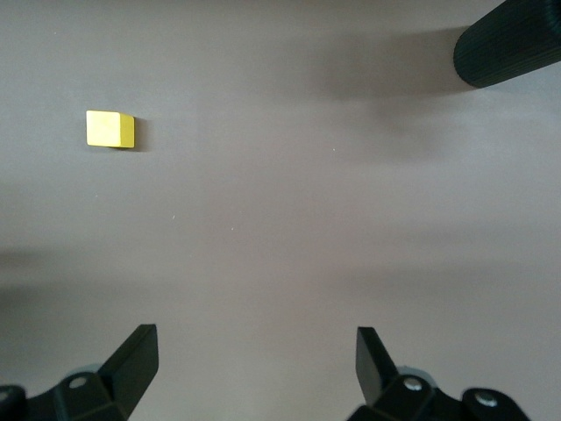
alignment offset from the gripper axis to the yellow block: 24 cm to the left; 14 cm up
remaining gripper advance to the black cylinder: 23 cm
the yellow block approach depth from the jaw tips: 34 cm
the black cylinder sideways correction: 27 cm to the right
